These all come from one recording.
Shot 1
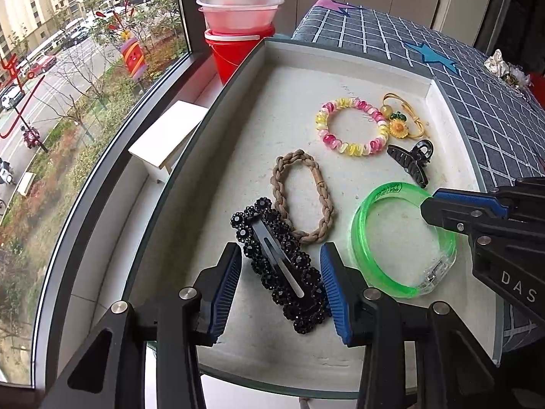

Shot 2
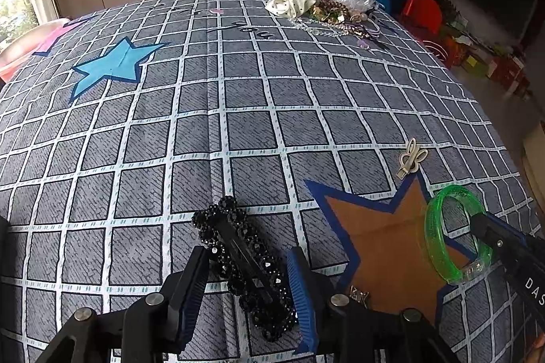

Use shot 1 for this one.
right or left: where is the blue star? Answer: right
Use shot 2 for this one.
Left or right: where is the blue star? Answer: left
